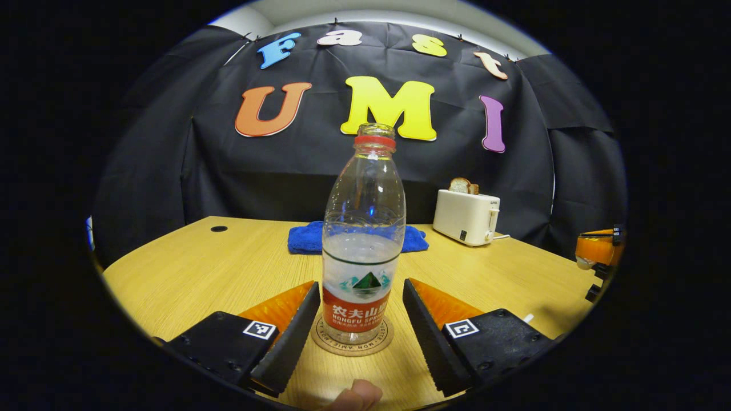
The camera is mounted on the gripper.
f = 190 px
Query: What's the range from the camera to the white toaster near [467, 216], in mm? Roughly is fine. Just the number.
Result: 442
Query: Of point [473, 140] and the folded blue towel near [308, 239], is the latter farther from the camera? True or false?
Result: False
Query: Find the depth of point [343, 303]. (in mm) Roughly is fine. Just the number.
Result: 119
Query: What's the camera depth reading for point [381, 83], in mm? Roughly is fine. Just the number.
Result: 545
